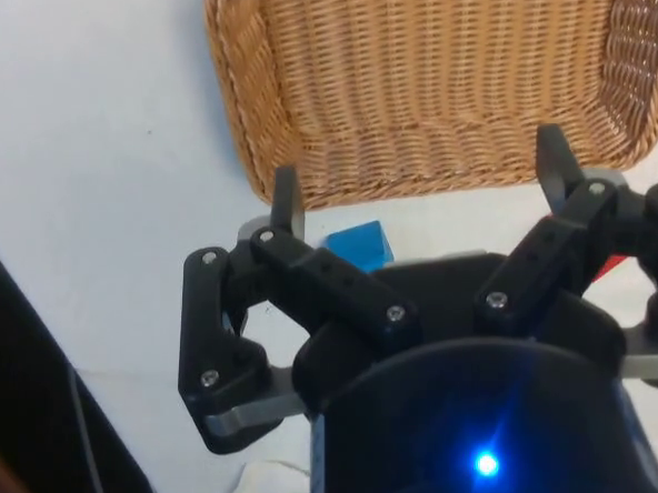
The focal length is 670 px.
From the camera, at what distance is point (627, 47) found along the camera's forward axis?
0.478m

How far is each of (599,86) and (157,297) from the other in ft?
1.416

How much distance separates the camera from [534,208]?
600mm

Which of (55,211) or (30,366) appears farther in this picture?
(30,366)

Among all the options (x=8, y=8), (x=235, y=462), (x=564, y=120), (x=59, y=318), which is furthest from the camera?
(x=235, y=462)

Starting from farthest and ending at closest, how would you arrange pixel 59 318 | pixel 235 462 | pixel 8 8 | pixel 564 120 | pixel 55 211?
pixel 235 462 > pixel 59 318 > pixel 55 211 > pixel 564 120 > pixel 8 8

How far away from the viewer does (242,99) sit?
447mm

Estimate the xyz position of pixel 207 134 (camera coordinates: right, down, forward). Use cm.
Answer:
(-9.7, -8.9, 53.7)

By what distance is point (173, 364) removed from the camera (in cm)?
72.9

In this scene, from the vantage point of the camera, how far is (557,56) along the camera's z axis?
1.633 ft

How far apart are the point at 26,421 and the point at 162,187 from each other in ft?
3.769

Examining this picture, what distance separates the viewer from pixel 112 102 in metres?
0.515

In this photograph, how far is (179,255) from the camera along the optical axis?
24.57 inches

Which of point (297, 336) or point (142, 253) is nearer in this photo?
point (142, 253)

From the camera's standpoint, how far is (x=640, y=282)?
2.201 ft

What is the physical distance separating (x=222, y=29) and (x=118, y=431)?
564 mm

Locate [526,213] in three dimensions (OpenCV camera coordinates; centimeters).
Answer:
(17.5, -2.9, 60.4)

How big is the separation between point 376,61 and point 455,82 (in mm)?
63

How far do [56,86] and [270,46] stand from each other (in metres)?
0.165

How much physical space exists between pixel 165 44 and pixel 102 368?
38.7cm

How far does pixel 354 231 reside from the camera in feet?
1.979

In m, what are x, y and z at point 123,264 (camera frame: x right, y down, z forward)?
(-0.191, 0.017, 0.628)

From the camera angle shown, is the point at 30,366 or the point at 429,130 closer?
the point at 429,130
